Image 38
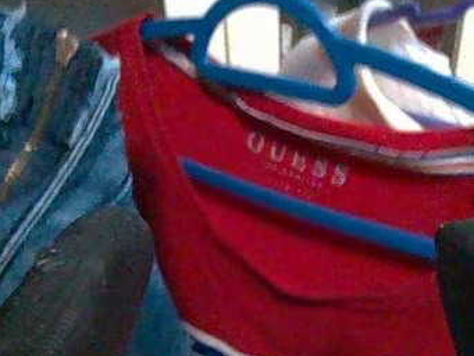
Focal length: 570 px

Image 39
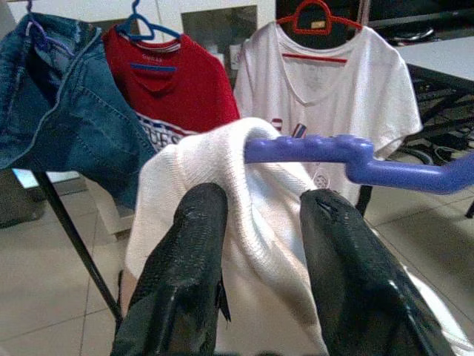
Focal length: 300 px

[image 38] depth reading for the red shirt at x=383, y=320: 227 mm
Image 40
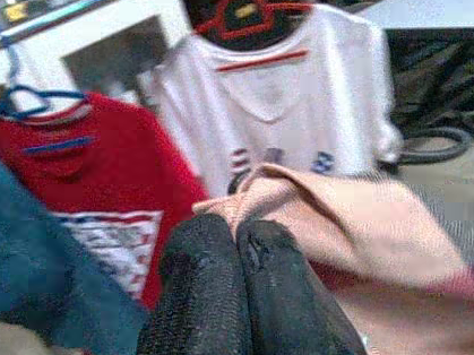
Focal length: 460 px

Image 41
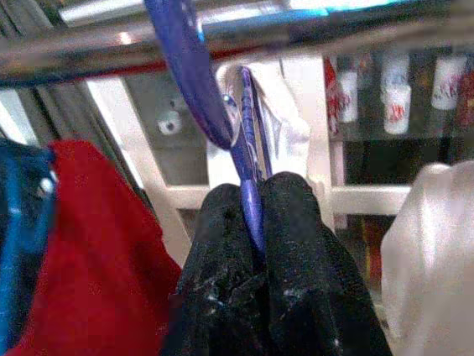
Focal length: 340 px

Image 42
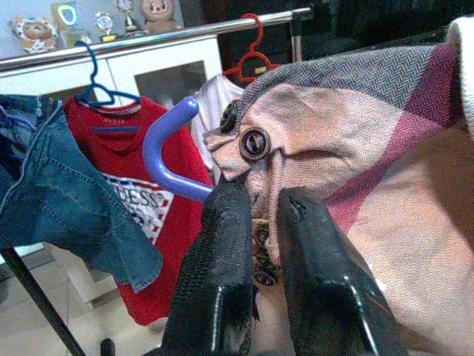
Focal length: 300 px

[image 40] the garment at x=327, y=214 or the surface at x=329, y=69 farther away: the surface at x=329, y=69
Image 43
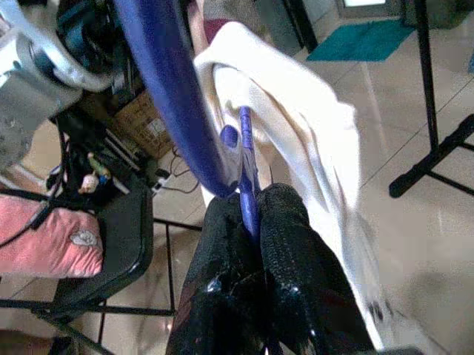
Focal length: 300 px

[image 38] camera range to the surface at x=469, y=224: 92 mm
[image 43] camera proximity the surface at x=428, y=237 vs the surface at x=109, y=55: the surface at x=109, y=55
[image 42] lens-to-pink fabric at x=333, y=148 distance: 92 mm
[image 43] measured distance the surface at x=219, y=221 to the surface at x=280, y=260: 19 mm
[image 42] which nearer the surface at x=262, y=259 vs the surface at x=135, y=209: the surface at x=262, y=259
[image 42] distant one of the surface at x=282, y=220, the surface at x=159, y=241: the surface at x=159, y=241
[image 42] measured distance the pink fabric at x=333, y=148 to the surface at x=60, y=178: 538 mm
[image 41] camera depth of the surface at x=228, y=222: 74 mm
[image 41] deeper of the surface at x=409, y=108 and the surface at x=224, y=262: the surface at x=409, y=108
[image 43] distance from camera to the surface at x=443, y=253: 851 mm
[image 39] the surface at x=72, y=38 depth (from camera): 505 mm
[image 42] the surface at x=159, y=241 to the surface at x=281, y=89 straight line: 643 mm
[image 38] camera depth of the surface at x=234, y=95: 244 mm
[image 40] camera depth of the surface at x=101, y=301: 604 mm
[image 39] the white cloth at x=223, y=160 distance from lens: 100 mm
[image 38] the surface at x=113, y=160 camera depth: 172 mm
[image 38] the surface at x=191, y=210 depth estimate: 271 mm
